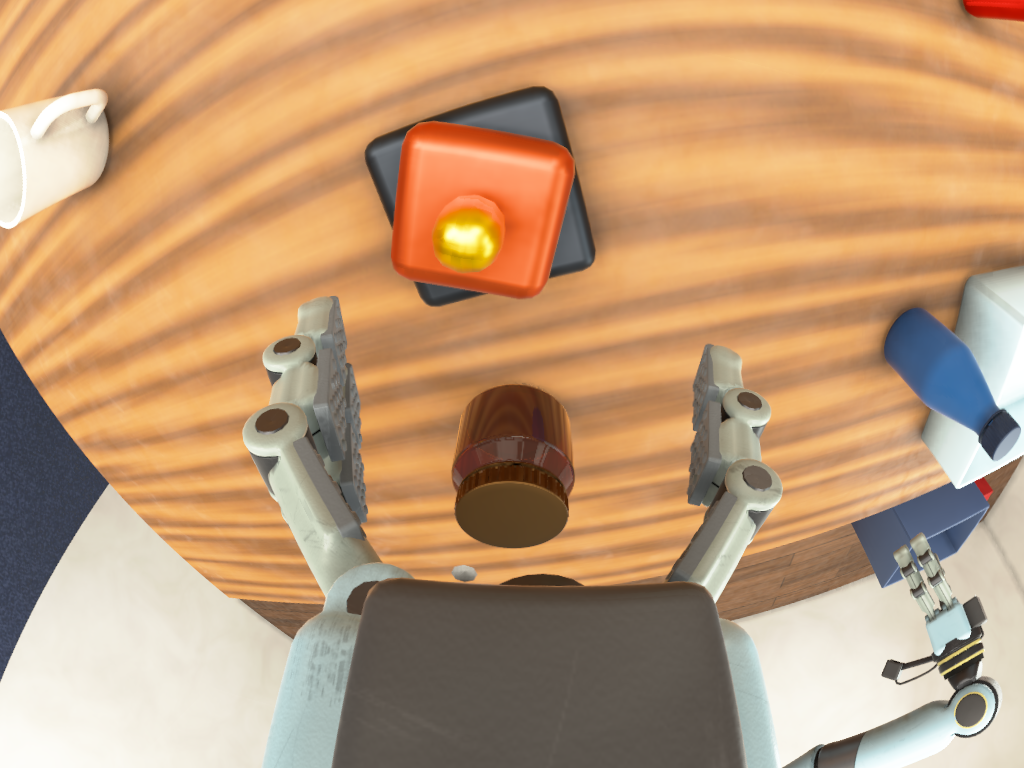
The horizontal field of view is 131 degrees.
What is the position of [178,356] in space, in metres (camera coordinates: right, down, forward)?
(-0.291, -0.024, 0.315)

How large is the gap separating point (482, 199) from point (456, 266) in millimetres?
34

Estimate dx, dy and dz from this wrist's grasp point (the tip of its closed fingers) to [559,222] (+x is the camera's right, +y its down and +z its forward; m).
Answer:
(0.019, -0.070, 0.063)

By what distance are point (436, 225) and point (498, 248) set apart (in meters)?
0.027

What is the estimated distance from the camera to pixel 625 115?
0.211 meters

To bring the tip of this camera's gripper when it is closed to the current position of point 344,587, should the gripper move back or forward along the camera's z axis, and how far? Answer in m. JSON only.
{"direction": "back", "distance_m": 0.088}

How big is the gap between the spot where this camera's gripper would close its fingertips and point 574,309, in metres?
0.149

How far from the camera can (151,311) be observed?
0.946 ft

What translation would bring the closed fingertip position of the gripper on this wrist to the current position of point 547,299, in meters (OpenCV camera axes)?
(0.018, -0.045, 0.135)

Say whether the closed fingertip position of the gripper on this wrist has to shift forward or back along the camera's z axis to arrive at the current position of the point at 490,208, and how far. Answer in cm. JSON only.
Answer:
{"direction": "forward", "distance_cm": 2.8}

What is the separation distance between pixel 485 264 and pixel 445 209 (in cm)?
2.9

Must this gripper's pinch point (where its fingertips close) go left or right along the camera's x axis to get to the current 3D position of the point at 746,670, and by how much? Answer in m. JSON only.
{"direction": "right", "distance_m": 0.026}

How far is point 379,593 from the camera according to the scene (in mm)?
34

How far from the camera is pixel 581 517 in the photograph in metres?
0.411

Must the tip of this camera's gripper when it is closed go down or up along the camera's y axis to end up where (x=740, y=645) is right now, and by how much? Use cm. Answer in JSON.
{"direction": "down", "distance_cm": 4.4}

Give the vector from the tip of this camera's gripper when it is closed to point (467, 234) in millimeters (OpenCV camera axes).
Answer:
(-21, -49, 19)

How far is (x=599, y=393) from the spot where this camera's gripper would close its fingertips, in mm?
188

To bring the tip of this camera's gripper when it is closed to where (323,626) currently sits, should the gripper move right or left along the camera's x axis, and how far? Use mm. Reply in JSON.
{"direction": "left", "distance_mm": 29}

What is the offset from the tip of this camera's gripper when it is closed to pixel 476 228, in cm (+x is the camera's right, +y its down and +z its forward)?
(-1.8, -5.1, 1.9)

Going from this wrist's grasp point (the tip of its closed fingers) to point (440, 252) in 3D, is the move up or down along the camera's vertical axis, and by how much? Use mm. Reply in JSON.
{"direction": "up", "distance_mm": 44}
